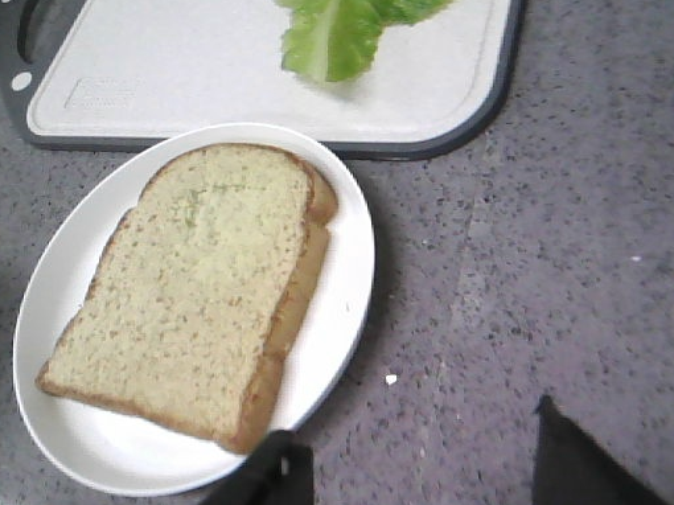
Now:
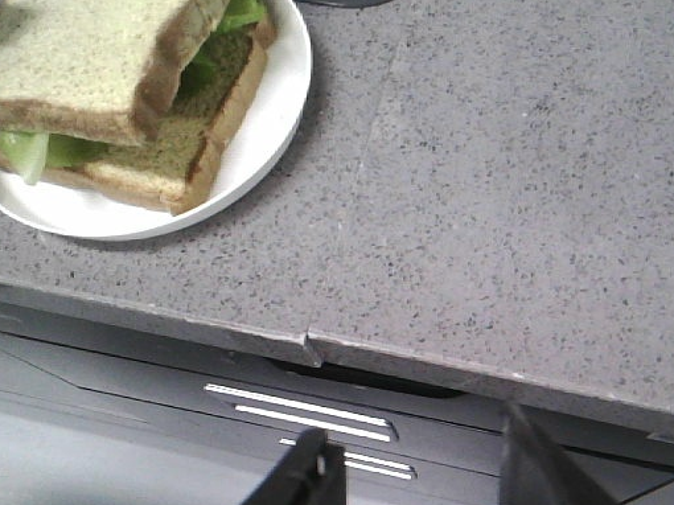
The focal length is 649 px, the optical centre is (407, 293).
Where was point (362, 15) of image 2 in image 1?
[431, 167]
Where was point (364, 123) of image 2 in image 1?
[442, 308]
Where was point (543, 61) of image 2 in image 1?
[659, 204]
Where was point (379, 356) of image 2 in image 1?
out of view
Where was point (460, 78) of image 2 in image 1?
[554, 238]
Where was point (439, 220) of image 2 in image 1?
hidden
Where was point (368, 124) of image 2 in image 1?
[447, 309]
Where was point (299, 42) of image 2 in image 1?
[358, 221]
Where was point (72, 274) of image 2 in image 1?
out of view
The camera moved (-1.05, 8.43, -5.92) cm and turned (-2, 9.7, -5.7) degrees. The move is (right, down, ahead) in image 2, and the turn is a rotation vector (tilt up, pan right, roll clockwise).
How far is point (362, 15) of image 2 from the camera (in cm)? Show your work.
In image 1: (431, 167)
Lens distortion: small
With the camera's turn undone = (431, 167) rotated by (2, -9.7, 5.7) degrees = (334, 140)
Shift in y = 140 - 15 = 125 px
Pixels from centre = 140 - 293 = -153 px
Depth = (focal length × move down - pixels from centre × move ahead) / shift = (649 × 8.43 - (-153) × (-5.92)) / 125 = (5471.07 - 905.76) / 125 = 4565.31 / 125 = 36.5 cm
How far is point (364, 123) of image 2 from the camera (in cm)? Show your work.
In image 1: (442, 308)
Lens distortion: small
With the camera's turn undone = (442, 308) rotated by (2, -9.7, 5.7) degrees = (331, 283)
Shift in y = 283 - 123 = 160 px
Pixels from centre = 283 - 293 = -10 px
Depth = (focal length × move down - pixels from centre × move ahead) / shift = (649 × 8.43 - (-10) × (-5.92)) / 160 = (5471.07 - 59.2) / 160 = 5411.87 / 160 = 33.8 cm
